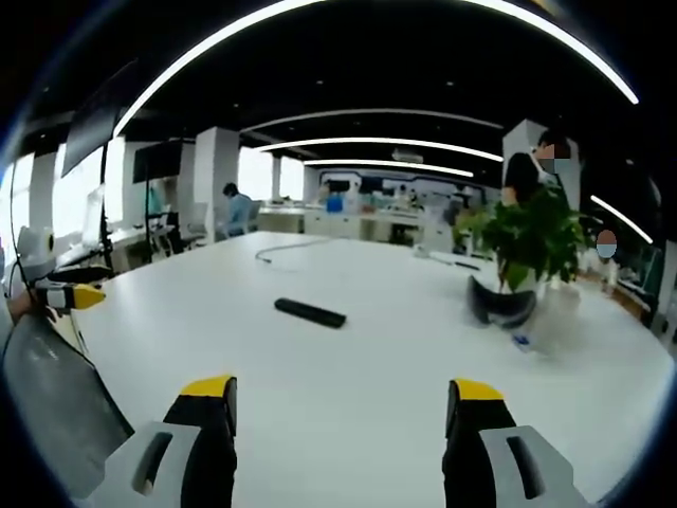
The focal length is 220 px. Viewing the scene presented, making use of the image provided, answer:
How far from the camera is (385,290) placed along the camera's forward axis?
0.56 m

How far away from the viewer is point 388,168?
5060 millimetres

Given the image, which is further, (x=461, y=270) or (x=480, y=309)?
(x=461, y=270)

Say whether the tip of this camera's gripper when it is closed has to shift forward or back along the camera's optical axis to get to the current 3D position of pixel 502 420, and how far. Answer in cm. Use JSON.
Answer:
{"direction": "back", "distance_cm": 7.2}

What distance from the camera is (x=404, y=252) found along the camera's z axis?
0.98m

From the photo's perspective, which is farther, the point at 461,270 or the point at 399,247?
the point at 399,247

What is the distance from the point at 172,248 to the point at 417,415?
2554 mm

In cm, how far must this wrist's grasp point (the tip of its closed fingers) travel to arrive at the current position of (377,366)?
19.2

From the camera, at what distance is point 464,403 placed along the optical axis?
0.07 m

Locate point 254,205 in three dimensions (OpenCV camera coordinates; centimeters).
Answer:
(-108.7, -84.9, 262.7)

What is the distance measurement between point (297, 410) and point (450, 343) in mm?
275

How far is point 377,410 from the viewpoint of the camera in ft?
0.73

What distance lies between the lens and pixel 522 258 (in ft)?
1.18

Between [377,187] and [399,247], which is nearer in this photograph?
[399,247]

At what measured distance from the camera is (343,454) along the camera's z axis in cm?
16.5

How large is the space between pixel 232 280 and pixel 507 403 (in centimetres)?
65.1

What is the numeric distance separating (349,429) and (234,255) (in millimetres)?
765

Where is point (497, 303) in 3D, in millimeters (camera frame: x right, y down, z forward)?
(360, 71, 414)

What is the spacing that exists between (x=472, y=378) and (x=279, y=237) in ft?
3.59

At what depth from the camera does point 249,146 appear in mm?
4129

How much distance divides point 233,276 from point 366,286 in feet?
1.23

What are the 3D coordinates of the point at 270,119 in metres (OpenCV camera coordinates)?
(-1.219, -2.702, 3.130)

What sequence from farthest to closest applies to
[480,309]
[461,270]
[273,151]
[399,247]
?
1. [273,151]
2. [399,247]
3. [461,270]
4. [480,309]

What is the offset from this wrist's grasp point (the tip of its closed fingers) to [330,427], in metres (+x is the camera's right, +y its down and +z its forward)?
(-0.021, 0.110, 0.070)

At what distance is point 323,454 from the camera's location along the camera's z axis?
0.537 feet

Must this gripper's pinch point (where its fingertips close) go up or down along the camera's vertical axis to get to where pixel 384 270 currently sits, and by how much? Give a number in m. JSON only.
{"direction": "up", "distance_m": 0.061}

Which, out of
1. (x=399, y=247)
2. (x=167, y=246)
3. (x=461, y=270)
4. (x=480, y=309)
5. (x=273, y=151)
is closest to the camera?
(x=480, y=309)
